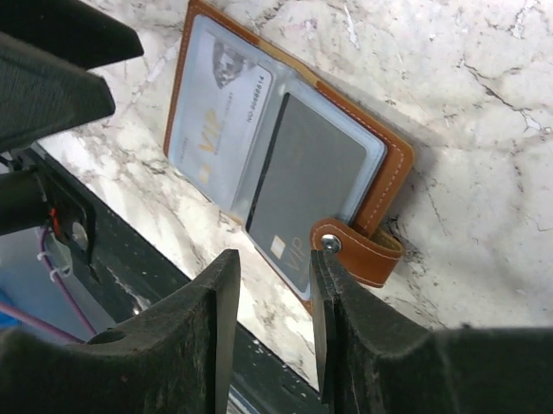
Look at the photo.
Give me the range from the camera to the surface at 401,342. Round it. Answer: About 3 inches.
Which is at less depth: the surface at 265,185 or the surface at 37,95? Answer: The closer one is the surface at 37,95.
Tell me the distance from the camera to the surface at 64,214. Round it. Answer: Close to 17 inches.
